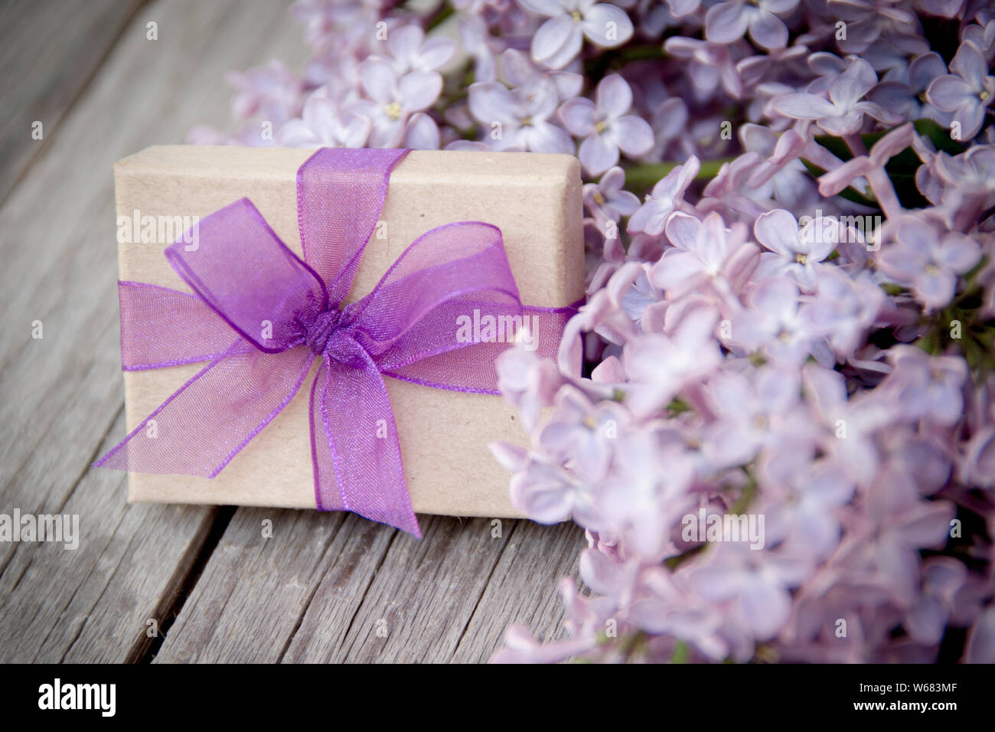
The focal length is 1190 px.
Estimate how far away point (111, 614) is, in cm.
23.7
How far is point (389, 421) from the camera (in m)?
0.228
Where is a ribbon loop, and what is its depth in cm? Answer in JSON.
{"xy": [249, 276], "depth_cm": 22.1}
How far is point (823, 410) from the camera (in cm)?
17.3
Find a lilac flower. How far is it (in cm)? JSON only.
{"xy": [839, 102], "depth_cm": 21.7}
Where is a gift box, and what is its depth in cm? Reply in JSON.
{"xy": [401, 221], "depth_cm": 22.4}
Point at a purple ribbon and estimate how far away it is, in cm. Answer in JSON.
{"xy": [314, 324], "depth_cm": 22.7}
